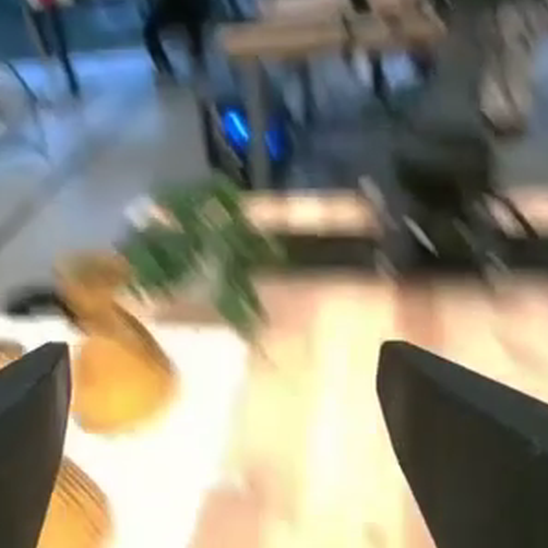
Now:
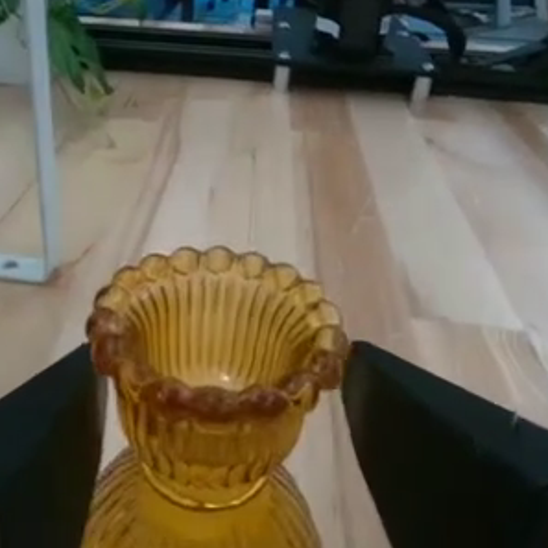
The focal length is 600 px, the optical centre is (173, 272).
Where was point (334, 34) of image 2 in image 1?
[422, 238]
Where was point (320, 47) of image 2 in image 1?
[411, 247]
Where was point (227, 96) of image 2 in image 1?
[344, 290]
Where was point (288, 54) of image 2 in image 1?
[387, 257]
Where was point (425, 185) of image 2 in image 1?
hidden
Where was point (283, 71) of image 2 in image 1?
[384, 267]
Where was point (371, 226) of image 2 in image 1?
hidden
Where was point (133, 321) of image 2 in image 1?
moved
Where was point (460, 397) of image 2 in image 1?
on the gripper
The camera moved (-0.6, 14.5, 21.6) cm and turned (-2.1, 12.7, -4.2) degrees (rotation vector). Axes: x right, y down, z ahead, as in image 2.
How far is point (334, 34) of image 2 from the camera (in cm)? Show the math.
Same point in image 1: (422, 238)
Lens distortion: small
Without the rotation = (422, 238) rotated by (2.1, -12.7, 4.2) degrees = (280, 231)
Disparity in y = 231 - 34 = 197 px
Pixels from centre = 231 - 272 = -41 px
Depth = (focal length · move down - pixels from centre · move ahead) / disparity = (600 · 14.5 - (-41) · 21.6) / 197 = (8700 - (-885.6)) / 197 = 9585.6 / 197 = 48.7 cm
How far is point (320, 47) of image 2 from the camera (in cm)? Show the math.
Same point in image 1: (411, 247)
Lens distortion: small
Without the rotation = (411, 247) rotated by (2.1, -12.7, 4.2) degrees = (270, 239)
Disparity in y = 239 - 47 = 192 px
Pixels from centre = 239 - 272 = -33 px
Depth = (focal length · move down - pixels from centre · move ahead) / disparity = (600 · 14.5 - (-33) · 21.6) / 192 = (8700 - (-712.8)) / 192 = 9412.8 / 192 = 49.0 cm
